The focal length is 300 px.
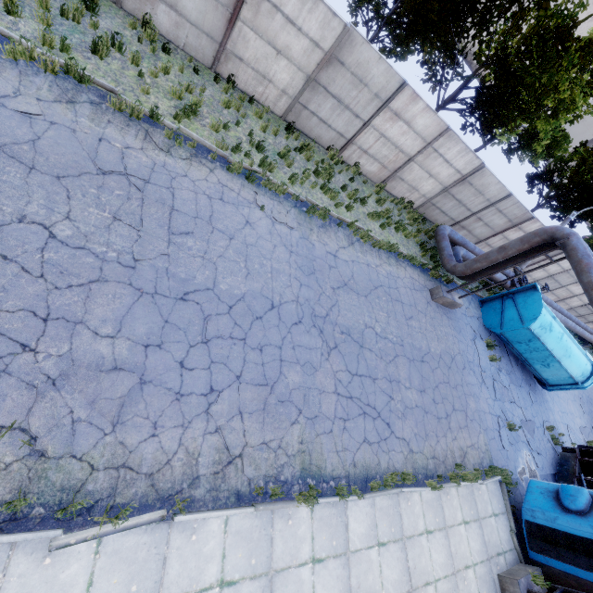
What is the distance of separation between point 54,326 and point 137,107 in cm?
578

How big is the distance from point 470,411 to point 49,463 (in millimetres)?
13189

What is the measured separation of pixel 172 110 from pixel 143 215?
394 centimetres

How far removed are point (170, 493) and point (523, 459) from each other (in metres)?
14.9

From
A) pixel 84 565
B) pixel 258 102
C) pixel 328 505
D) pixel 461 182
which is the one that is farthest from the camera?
pixel 461 182

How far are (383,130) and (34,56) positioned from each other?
11077mm

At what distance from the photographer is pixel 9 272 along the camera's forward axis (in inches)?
195

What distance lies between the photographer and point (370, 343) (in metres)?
9.81

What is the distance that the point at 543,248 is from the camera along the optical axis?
11.4m

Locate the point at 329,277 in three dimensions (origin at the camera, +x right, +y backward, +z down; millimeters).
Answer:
(1093, -9852, -631)

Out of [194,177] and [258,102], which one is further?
[258,102]

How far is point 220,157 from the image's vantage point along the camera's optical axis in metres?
8.95

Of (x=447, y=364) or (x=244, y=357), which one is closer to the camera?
(x=244, y=357)

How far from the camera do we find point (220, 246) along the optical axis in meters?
7.71

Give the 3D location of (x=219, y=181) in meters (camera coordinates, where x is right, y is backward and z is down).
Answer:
(-2.23, -8.55, -3.33)

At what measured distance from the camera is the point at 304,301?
8742 mm

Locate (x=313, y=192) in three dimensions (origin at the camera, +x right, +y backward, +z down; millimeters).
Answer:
(649, -11219, -3944)

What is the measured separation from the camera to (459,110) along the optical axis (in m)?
14.9

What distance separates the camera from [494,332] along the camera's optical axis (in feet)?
51.2

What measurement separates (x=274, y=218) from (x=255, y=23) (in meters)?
5.94

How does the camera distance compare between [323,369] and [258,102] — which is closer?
[323,369]

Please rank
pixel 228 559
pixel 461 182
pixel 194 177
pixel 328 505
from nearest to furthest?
pixel 228 559 → pixel 328 505 → pixel 194 177 → pixel 461 182

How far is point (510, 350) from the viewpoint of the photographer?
16.4 metres
